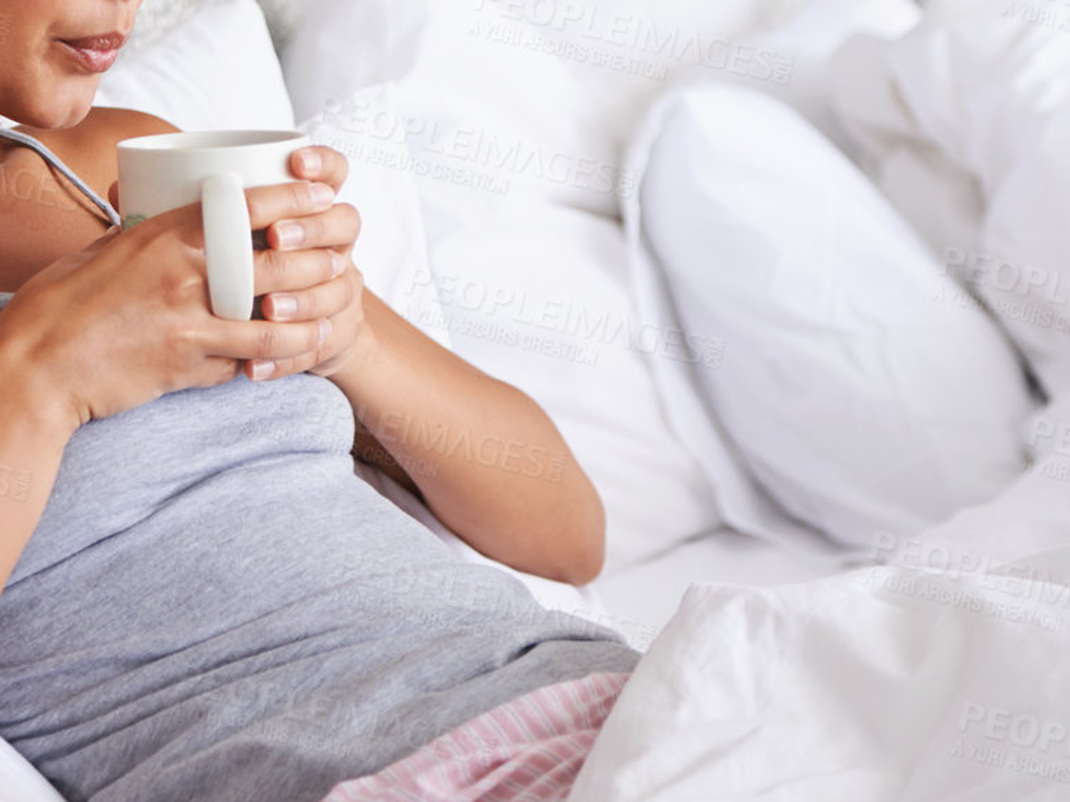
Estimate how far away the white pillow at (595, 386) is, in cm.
151.2
